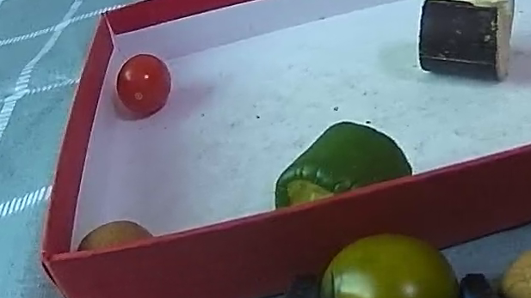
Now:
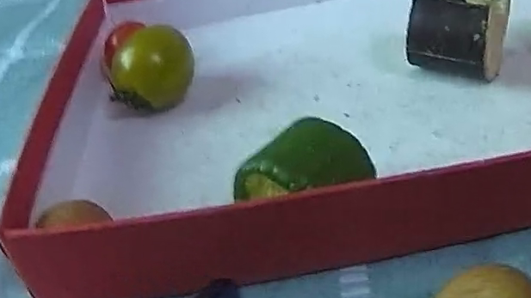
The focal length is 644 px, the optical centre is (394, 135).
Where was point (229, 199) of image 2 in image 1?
[272, 206]
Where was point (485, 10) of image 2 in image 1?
[494, 12]
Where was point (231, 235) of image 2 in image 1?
[283, 240]
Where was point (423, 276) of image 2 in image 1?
[468, 265]
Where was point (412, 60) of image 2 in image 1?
[425, 65]
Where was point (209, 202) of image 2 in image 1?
[253, 211]
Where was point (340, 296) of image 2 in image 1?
hidden
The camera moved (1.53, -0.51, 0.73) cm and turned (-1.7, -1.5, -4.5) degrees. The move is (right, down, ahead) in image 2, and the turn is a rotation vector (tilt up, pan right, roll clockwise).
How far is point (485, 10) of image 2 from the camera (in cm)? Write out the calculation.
Match in image 1: (494, 12)
Lens distortion: small
With the camera's turn undone = (494, 12) rotated by (1.7, 1.5, 4.5) degrees = (522, 0)
Shift in x = 522 - 485 = 37 px
Pixels from centre = 522 - 394 = 128 px
Depth = (focal length · move right - pixels from centre · move ahead) / shift = (644 · 1.53 - 128 · 0.73) / 37 = (985.32 - 93.44) / 37 = 891.88 / 37 = 24.1 cm
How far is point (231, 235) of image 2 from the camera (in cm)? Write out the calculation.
Match in image 1: (283, 240)
Lens distortion: small
With the camera's turn undone = (283, 240) rotated by (1.7, 1.5, 4.5) degrees = (294, 212)
Shift in x = 294 - 231 = 63 px
Pixels from centre = 294 - 394 = -100 px
Depth = (focal length · move right - pixels from centre · move ahead) / shift = (644 · 1.53 - (-100) · 0.73) / 63 = (985.32 - (-73)) / 63 = 1058.32 / 63 = 16.8 cm
